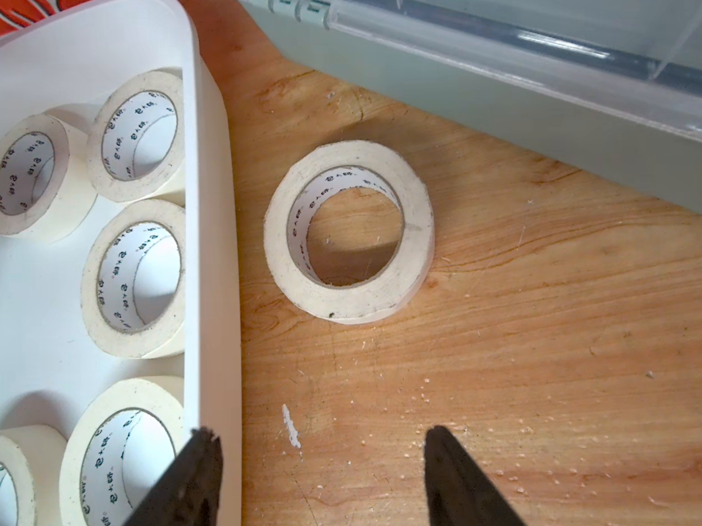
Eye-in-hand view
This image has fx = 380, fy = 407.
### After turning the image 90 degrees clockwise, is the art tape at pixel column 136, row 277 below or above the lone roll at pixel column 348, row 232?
above

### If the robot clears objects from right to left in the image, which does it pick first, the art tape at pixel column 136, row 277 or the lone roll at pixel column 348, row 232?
the lone roll

